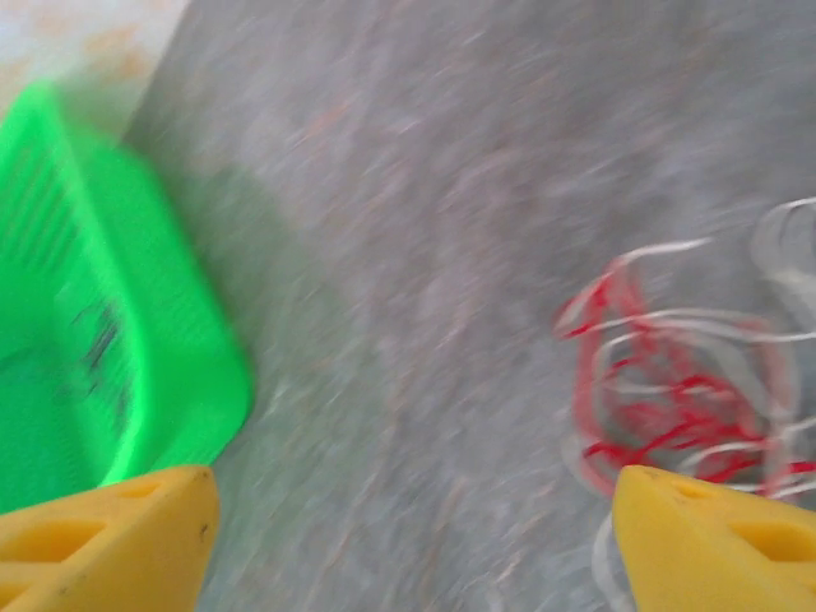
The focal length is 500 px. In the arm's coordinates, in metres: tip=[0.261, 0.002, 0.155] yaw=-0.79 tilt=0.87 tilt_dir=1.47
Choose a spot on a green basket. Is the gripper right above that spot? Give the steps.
Green basket: pixel (154, 379)
Going straight down, the gripper lands at: (622, 435)
Offset right in the image: about -0.192 m
Offset up in the image: about 0.025 m
Image right, in the arm's axes = (cos(yaw), sin(yaw)) = (cos(-0.79), sin(-0.79)) = (0.704, -0.710)
Image up, in the arm's axes = (-sin(yaw), cos(yaw)) = (0.710, 0.704)
Move = offset right * image right + offset up * image up = -0.192 * (0.704, -0.710) + 0.025 * (0.710, 0.704) = (-0.117, 0.154) m
Goal = tip + move = (0.261, 0.002) + (-0.117, 0.154) = (0.144, 0.156) m
Distance to move = sqrt((-0.117)^2 + 0.154^2) = 0.193 m
Lined up (within 0.02 m)? 0.193 >= 0.02, so no
